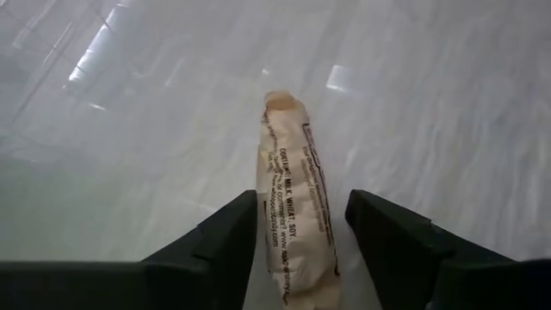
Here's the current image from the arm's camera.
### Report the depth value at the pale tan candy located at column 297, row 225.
Looks like 8.3 cm.

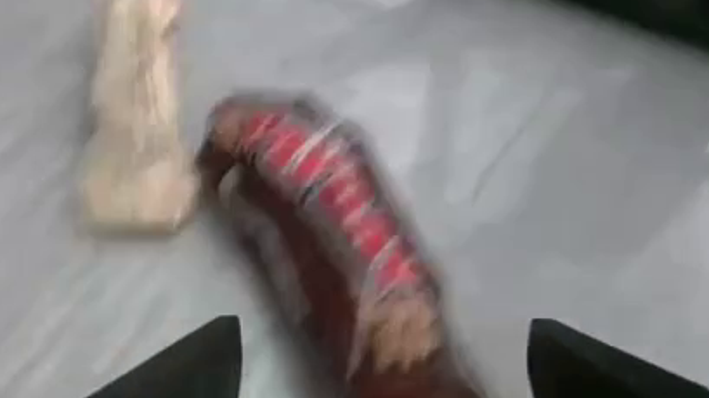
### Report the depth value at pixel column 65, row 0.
Looks like 16.9 cm.

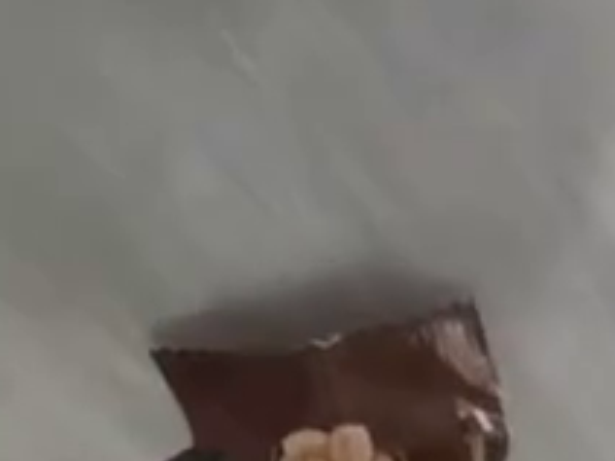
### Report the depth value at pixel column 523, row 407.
Looks like 13.4 cm.

